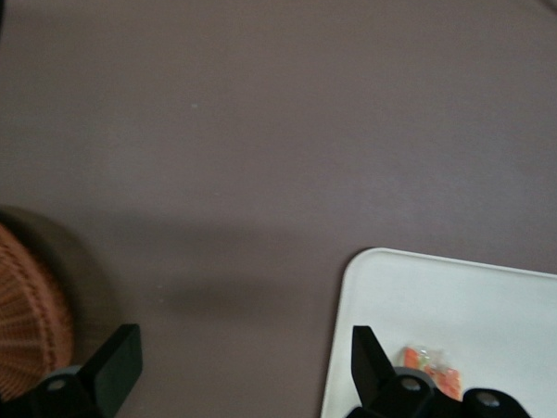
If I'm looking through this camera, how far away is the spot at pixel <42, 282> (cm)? The spot at pixel <42, 282> sits about 30.6 cm away.
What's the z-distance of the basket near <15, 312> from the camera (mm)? The basket near <15, 312> sits about 349 mm away.
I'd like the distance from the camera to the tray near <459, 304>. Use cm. Looks like 33.8 cm.
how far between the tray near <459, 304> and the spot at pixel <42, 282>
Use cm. Around 37.8 cm, point to point.
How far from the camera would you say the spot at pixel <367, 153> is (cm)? Estimated at 34.3 cm.
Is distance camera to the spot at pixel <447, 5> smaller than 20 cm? Nope.
